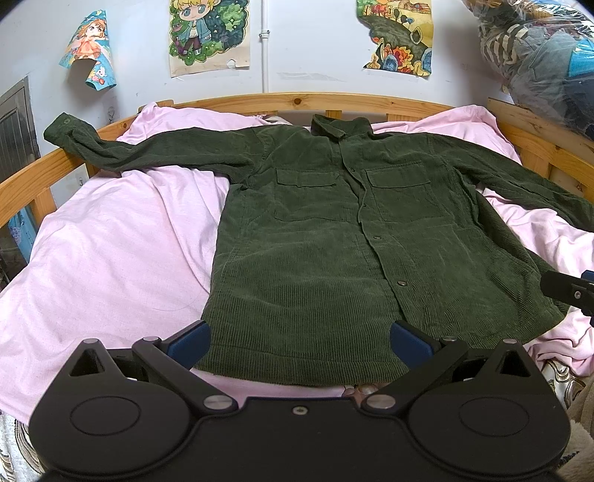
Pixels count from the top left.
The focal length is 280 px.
Prompt: Depth estimate for the point at column 267, row 355, please. A rough figure will do. Reply in plain English.
Response: Roughly 248 mm.

Prompt: Does the gap between the lens and the point at column 81, row 213 exceed 500 mm?
Response: No.

Prompt: Next, the distance between the point at column 298, row 77 and the point at column 81, row 213. A rough figure will do. Reply in plain English.
Response: Approximately 705 mm.

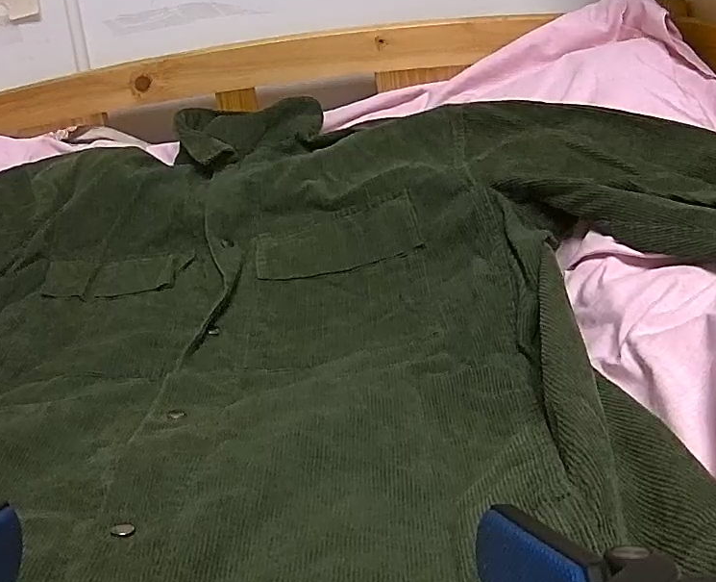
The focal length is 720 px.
Prompt: Depth estimate for the point at column 392, row 82, please. A rough figure will do. Reply in plain English.
Response: Roughly 813 mm.

Prompt: Does the gap between the lens and the shirt located at column 240, row 400 exceed 900 mm?
Response: No.

Prompt: Next, the distance between the shirt located at column 240, row 400 and the point at column 122, row 165. A rough figure will do. Reply in plain English.
Response: Approximately 364 mm.

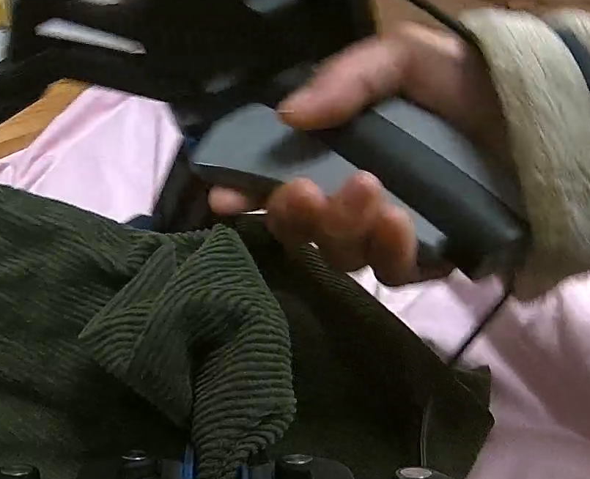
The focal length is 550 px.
Prompt: Depth estimate for the point at column 494, row 349, please. A rough figure will do. Reply in plain English.
Response: Roughly 327 mm.

Prompt: Does the gap between the lens and the point at column 511, row 314 exceed 200 mm?
Response: Yes.

Prompt: Next, the distance between the point at column 494, row 349 and the point at column 583, row 436. A rough figure will do. Reply in plain English.
Response: Approximately 81 mm.

